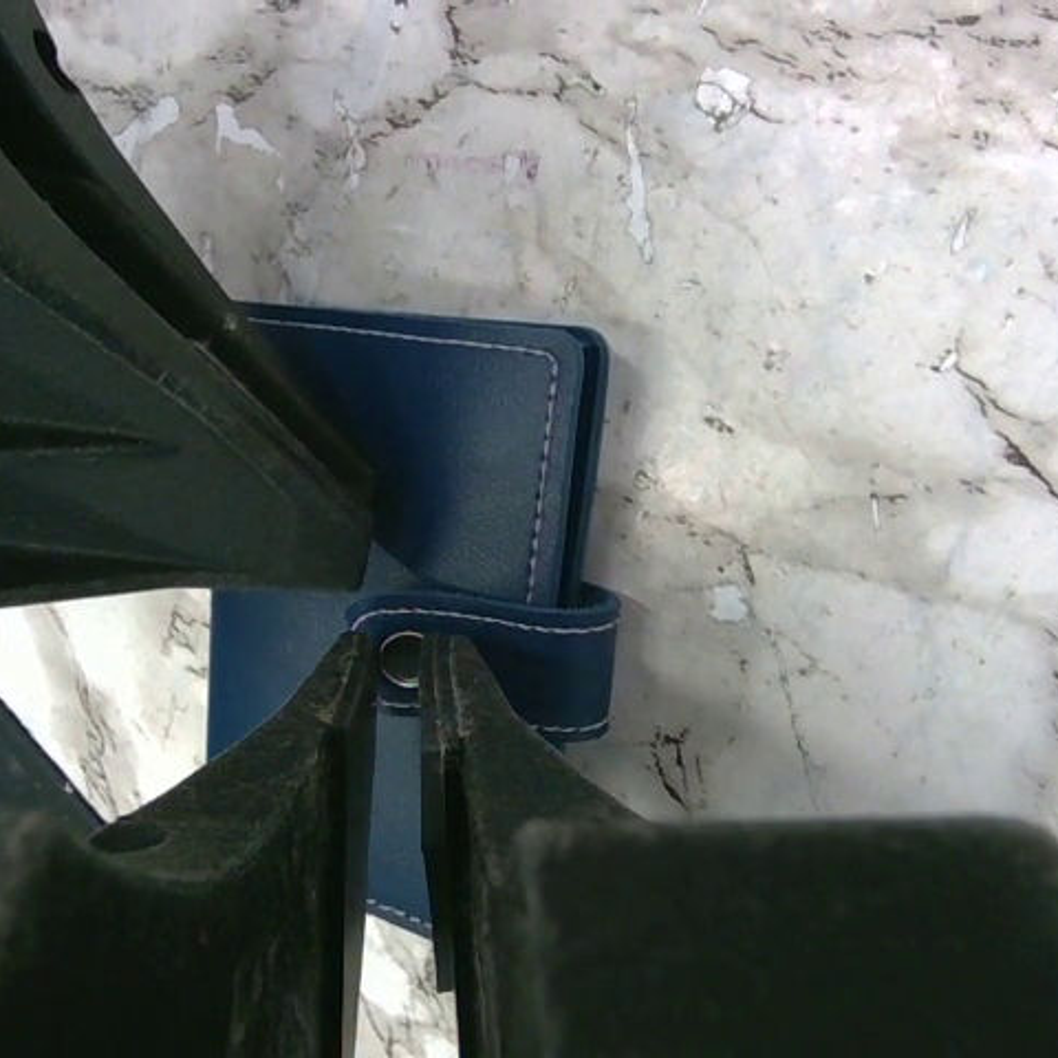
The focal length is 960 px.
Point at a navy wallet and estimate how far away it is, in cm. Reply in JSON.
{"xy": [461, 397], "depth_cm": 14.7}
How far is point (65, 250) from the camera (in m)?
0.114
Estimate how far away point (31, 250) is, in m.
0.109
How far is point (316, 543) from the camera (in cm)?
14.4
